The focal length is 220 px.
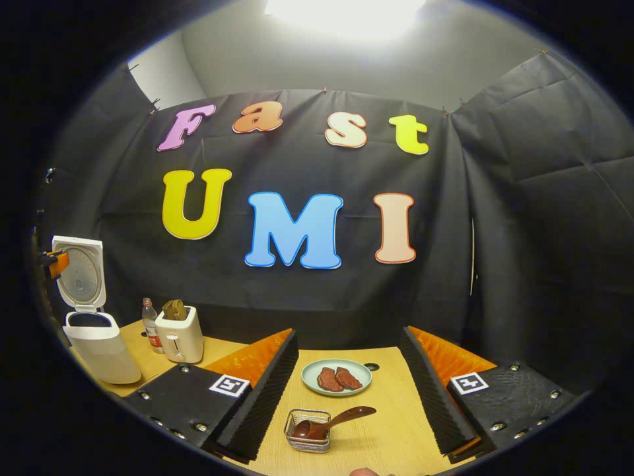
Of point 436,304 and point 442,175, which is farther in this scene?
point 442,175

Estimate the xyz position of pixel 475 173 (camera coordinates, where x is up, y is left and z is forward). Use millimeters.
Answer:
(336, -685, 707)

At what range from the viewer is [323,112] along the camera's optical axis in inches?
34.43

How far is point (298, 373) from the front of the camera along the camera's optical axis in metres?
0.53

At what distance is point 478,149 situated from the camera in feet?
2.23

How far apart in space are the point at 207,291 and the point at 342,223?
62.4cm

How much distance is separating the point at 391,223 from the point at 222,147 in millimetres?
830

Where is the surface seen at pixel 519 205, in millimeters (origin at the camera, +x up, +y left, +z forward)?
(141, -720, 494)

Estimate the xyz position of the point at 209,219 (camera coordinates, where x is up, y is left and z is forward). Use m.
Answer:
(0.085, 0.436, 0.771)

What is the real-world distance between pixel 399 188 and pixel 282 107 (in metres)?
0.73

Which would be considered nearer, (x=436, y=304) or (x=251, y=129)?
(x=436, y=304)

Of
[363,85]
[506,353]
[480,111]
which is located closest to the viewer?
[506,353]

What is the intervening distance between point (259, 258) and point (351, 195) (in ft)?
1.48

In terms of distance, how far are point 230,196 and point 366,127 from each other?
2.322 feet

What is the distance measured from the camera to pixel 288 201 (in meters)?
0.81

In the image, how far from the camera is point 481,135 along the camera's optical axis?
643 millimetres

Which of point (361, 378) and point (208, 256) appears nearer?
point (361, 378)

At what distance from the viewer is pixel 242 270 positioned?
0.77m

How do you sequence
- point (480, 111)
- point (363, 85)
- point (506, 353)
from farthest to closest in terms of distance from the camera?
point (363, 85), point (480, 111), point (506, 353)

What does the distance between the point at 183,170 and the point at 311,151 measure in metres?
0.59

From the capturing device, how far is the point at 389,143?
2.820 feet

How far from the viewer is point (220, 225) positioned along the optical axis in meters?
0.78

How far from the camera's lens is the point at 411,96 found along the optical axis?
984 millimetres
